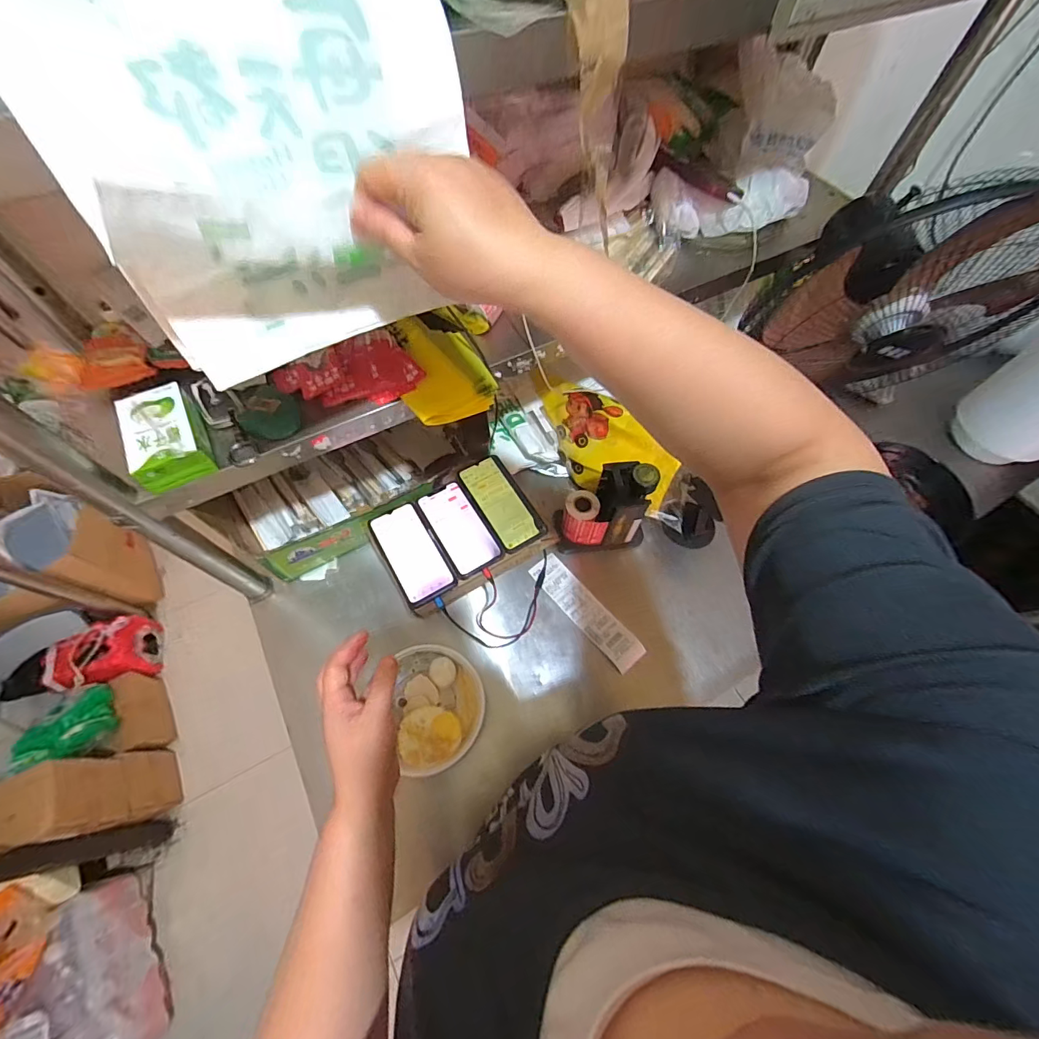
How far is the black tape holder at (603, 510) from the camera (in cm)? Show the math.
Edge pixels: (561, 541), (659, 472)
True span across the view ≈ 19.6 cm
Span in pixels = √((659 − 561)² + (541 − 472)²) = 120 px
Focal length ≈ 450 px
Depth = focal length × true span ÷ span in pixels = 450 × 19.6 ÷ 120 = 73.5 cm
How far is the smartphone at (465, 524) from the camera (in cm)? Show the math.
Edge pixels: (438, 491), (486, 568)
True span across the view ≈ 14.1 cm
Span in pixels = √((486 − 438)² + (568 − 491)²) = 91 px
Depth = focal length × true span ÷ span in pixels = 450 × 14.1 ÷ 91 = 69.7 cm
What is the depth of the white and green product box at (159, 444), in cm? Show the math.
Edge pixels: (144, 390), (177, 488)
True span across the view ≈ 11.1 cm
Span in pixels = √((177 − 144)² + (488 − 390)²) = 103 px
Depth = focal length × true span ÷ span in pixels = 450 × 11.1 ÷ 103 = 48.5 cm
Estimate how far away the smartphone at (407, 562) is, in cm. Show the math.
Edge pixels: (387, 512), (435, 598)
True span across the view ≈ 14.8 cm
Span in pixels = √((435 − 387)² + (598 − 512)²) = 98 px
Depth = focal length × true span ÷ span in pixels = 450 × 14.8 ÷ 98 = 68.0 cm
